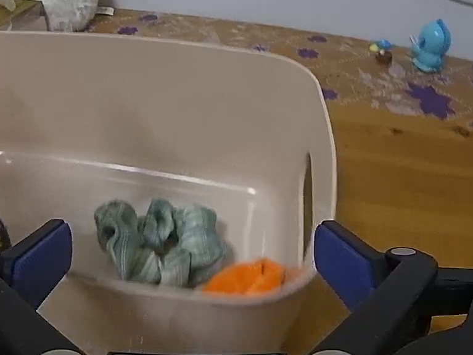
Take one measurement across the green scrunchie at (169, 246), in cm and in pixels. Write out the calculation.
Actual span ≈ 8.1 cm
Opposite edges: (98, 242), (223, 242)
Span in pixels = 223 − 98 = 125 px
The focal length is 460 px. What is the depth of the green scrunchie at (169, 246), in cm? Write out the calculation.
Distance from the camera = focal length × actual span ÷ span in pixels = 460 × 8.1 ÷ 125 = 29.8 cm
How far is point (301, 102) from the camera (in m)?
0.297
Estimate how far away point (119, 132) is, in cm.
36.6
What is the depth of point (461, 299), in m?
0.080
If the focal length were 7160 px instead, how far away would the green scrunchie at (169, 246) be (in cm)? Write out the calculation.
Distance from the camera = focal length × actual span ÷ span in pixels = 7160 × 8.1 ÷ 125 = 464.0 cm
